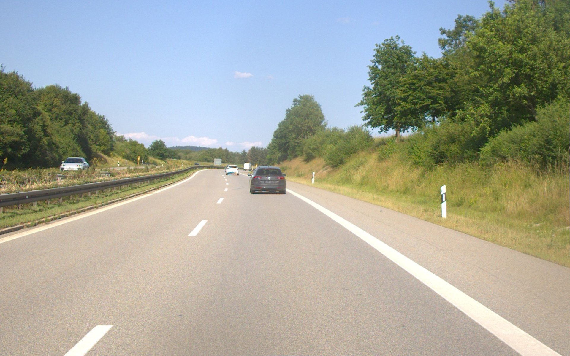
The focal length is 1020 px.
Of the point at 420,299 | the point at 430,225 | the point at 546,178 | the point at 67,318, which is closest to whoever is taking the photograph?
the point at 67,318

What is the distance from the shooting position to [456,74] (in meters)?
78.6

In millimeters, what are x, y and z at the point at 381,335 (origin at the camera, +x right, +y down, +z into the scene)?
(872, 1415, 8993)

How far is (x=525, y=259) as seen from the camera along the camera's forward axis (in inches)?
630

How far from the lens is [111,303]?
432 inches

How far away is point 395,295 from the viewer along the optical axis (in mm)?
11679

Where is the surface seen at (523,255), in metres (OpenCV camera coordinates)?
(3.95, 1.33, 16.72)

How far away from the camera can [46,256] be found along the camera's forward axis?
16.5m

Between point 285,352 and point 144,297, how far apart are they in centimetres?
366

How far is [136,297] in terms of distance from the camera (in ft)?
37.5

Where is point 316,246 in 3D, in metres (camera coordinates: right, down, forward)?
(0.60, 1.30, 18.26)

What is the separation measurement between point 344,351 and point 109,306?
11.5 feet

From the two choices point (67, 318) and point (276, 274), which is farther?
point (276, 274)

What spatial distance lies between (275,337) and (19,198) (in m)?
17.2

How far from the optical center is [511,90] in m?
47.3

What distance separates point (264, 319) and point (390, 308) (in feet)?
4.83

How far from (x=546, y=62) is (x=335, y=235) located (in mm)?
26532

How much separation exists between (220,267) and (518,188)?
24.7 metres

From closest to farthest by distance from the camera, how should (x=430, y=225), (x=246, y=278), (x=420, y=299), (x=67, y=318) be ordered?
(x=67, y=318) → (x=420, y=299) → (x=246, y=278) → (x=430, y=225)

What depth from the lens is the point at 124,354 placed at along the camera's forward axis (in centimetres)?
804

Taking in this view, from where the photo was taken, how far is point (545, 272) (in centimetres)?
1409

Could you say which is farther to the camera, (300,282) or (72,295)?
(300,282)

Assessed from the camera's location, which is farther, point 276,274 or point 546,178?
point 546,178
